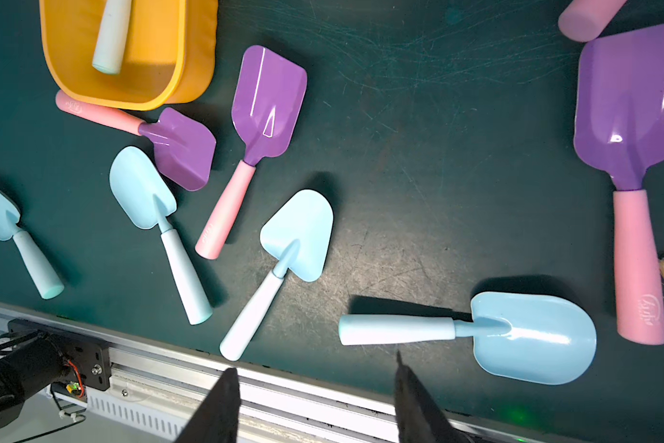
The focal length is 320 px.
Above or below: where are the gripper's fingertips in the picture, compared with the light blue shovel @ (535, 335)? below
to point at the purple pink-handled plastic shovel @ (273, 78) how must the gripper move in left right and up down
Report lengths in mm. left: 36 millimeters; up: 56 millimeters
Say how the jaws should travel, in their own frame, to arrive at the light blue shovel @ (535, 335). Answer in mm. right: 184 millimeters; down: 118 millimeters; forward: 134 millimeters
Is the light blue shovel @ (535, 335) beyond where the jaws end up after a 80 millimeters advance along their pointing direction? yep
